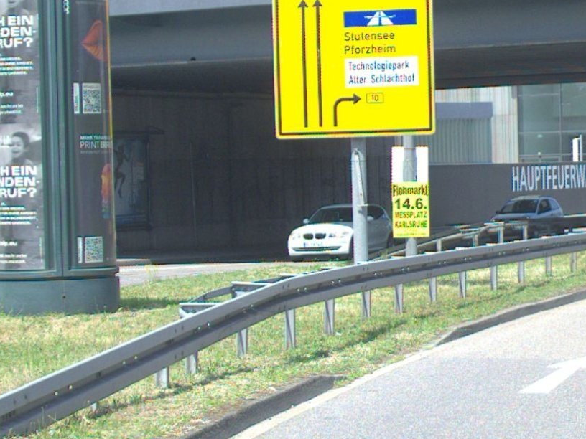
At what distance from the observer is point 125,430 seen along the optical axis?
15.0 m

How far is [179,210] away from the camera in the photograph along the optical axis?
2908 inches

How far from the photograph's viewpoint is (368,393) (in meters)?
19.8

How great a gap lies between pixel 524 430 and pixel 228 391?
240 centimetres

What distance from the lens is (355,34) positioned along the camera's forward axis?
1473 inches

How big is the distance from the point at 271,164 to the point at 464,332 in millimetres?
52688

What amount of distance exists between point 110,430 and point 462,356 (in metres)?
9.94

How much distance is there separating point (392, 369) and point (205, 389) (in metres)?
4.32

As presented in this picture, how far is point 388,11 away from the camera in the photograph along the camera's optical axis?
37.3 meters

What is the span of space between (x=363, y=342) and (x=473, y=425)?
7.62 meters

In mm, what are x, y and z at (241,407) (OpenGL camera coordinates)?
(-353, -1278, -16850)

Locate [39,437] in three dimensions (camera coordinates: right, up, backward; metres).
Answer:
(-1.46, -1.24, -14.16)

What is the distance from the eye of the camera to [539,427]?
56.2 feet

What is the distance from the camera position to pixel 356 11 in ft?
123

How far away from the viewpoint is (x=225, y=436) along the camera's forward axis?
1545 centimetres

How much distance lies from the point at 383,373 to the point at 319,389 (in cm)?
285

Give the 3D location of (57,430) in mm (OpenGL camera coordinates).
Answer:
(-1405, -1249, -14709)

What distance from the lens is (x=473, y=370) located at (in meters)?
22.3
